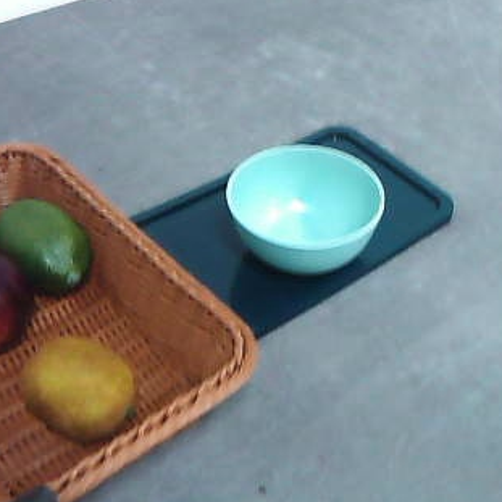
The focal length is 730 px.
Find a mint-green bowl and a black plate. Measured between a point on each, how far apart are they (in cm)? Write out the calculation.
Mint-green bowl: at (305, 204), depth ≈ 61.4 cm
Black plate: at (191, 225), depth ≈ 60.9 cm
Offset across the image ≈ 9.7 cm
Depth offset = 61.4 − 60.9 = 0.5 cm
Straight-line distance = √(offset across the image² + depth offset²) = √(9.7² + 0.5²) = 9.7 cm
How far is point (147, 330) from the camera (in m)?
0.513
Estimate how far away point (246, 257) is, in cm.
58.8
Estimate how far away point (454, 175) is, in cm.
67.7
